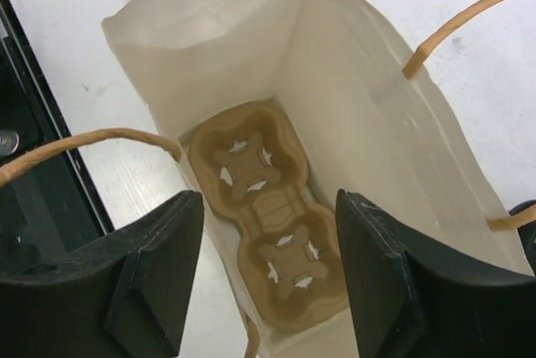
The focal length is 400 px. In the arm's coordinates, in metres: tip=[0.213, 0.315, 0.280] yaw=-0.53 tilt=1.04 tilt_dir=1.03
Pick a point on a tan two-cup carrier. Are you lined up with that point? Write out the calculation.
Tan two-cup carrier: at (261, 222)
Spot straight below the gripper: (262, 192)
Gap right in the picture ≈ 0.000 m
Gap up in the picture ≈ -0.028 m
Picture right, in the arm's axes = (cos(yaw), sin(yaw)) = (cos(-0.53), sin(-0.53)) = (0.863, -0.506)
Picture up, in the arm's axes = (-sin(yaw), cos(yaw)) = (0.506, 0.863)
Move = gap right × picture right + gap up × picture up = 0.000 × (0.863, -0.506) + (-0.028) × (0.506, 0.863) = (-0.014, -0.024) m
Goal = tip + move = (0.213, 0.315) + (-0.014, -0.024) = (0.199, 0.291) m
Length of the move = √((-0.014)² + (-0.024)²) = 0.028 m
Lined up (within 0.02 m)? 0.028 ≥ 0.02, so no
